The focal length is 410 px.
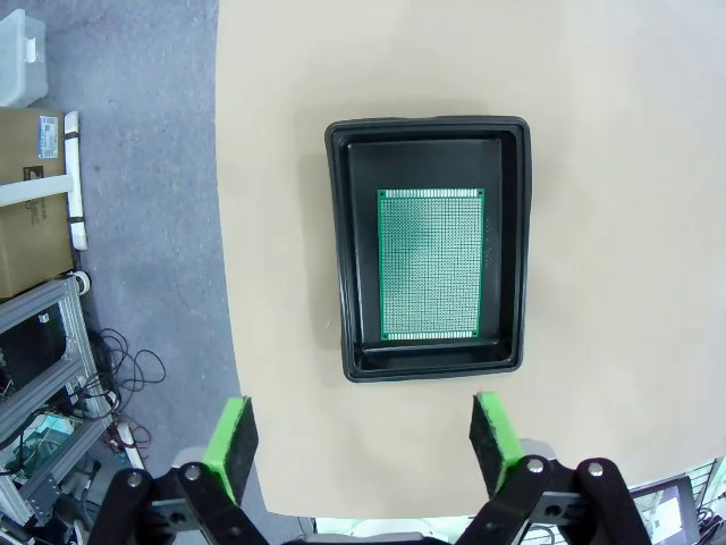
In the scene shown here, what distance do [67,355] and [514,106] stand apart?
151.1 centimetres

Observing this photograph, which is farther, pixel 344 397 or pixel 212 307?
pixel 212 307

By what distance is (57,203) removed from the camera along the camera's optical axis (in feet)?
3.620

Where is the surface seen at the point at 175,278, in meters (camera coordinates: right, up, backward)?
(-0.612, -0.002, -1.242)

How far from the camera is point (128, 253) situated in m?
1.222

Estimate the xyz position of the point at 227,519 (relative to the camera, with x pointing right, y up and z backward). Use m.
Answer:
(-0.029, -0.052, -0.074)

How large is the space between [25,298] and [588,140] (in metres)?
1.369

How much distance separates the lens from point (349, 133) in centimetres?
25.9

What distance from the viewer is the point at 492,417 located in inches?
4.69

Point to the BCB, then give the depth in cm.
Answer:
(431, 263), 30.9 cm

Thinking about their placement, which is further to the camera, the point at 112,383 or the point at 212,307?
the point at 112,383

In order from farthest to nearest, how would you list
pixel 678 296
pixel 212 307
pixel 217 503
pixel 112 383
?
pixel 112 383 → pixel 212 307 → pixel 678 296 → pixel 217 503

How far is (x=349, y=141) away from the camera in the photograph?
0.898 feet

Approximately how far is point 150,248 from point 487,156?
121.7 centimetres

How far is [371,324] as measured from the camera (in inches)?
12.78

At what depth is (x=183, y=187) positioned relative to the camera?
114.8 cm

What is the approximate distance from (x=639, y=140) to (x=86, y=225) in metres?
1.507

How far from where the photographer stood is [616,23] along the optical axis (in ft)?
0.807
